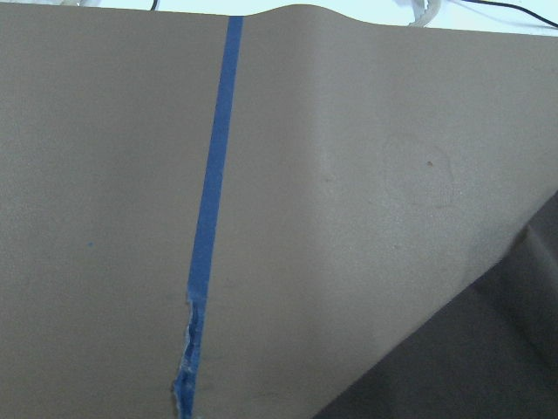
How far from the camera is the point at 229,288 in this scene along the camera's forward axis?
0.194 m

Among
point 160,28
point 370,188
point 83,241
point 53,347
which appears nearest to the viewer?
point 53,347

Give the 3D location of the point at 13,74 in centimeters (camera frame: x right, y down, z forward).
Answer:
(-16.7, -8.6, 25.4)

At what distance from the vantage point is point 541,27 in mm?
456

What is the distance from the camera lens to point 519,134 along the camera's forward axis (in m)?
0.245

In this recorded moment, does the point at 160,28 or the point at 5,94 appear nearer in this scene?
the point at 5,94

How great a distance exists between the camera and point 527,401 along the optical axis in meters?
0.174

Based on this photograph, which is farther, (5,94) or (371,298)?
(5,94)

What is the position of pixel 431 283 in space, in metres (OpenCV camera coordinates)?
(0.074, 0.035, 0.199)

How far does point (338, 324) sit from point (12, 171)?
191 millimetres

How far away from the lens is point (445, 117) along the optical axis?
0.817 ft

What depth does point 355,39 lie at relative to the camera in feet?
0.915

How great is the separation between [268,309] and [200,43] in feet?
0.607

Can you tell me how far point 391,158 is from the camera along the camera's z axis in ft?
0.765

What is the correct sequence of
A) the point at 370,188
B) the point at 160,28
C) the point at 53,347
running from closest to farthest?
the point at 53,347 → the point at 370,188 → the point at 160,28

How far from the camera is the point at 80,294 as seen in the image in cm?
19.0

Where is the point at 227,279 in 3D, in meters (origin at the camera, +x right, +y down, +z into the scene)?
(-0.025, 0.033, 0.196)

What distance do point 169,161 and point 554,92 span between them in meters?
0.248

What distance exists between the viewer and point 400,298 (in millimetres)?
194

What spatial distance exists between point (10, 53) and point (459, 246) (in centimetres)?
29.9

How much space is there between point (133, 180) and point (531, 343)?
0.698 ft

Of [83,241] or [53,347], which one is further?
[83,241]

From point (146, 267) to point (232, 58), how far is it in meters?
0.148
